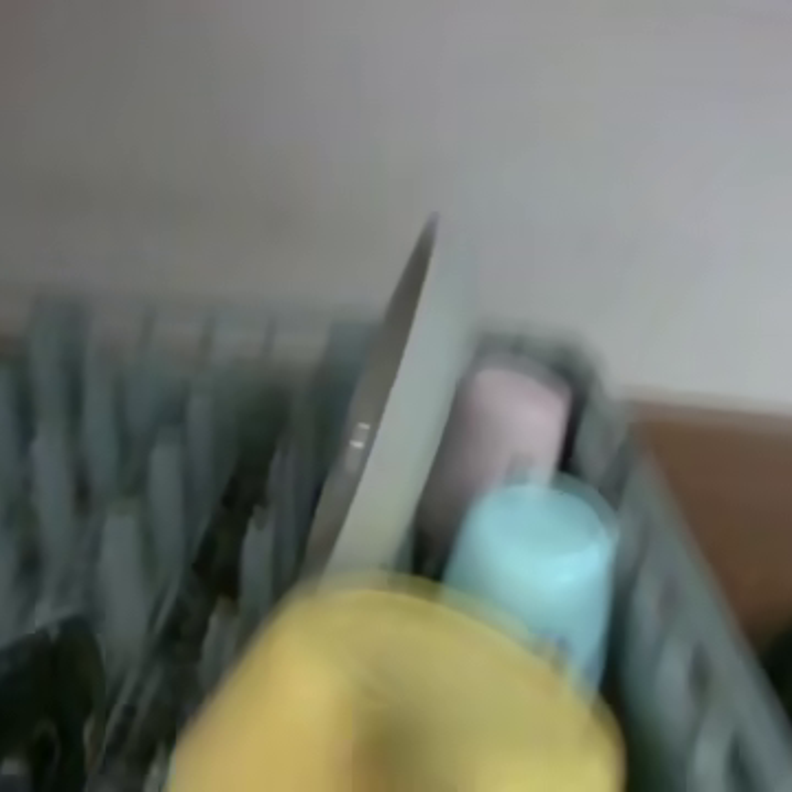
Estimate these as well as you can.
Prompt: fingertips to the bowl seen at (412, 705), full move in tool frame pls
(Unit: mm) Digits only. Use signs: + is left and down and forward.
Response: 10, 63, 45

